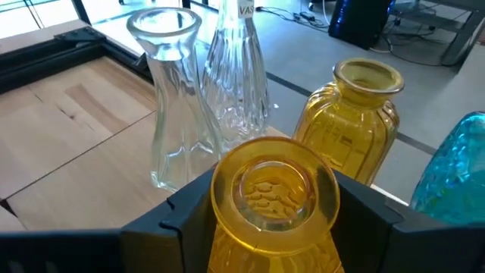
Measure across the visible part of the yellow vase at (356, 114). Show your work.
True size ≈ 5.3 cm
Edge pixels: (314, 93), (395, 135)
Size in pixels = √((395 − 314)² + (135 − 93)²) = 91 px
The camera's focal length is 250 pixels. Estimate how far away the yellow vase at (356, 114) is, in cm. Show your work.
Depth = focal length × true size ÷ size in pixels = 250 × 5.3 ÷ 91 = 14.6 cm
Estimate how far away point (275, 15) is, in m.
2.862
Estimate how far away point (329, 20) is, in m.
2.785
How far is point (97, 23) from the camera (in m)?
2.405
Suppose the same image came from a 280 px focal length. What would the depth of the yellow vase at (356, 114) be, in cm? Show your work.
Depth = focal length × true size ÷ size in pixels = 280 × 5.3 ÷ 91 = 16.3 cm
